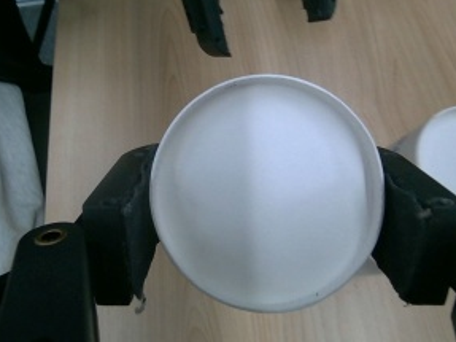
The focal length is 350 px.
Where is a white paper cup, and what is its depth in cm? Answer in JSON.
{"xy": [269, 199], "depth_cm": 8.2}
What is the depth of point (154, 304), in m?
0.278
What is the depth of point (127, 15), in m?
0.384
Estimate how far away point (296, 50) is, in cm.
35.8
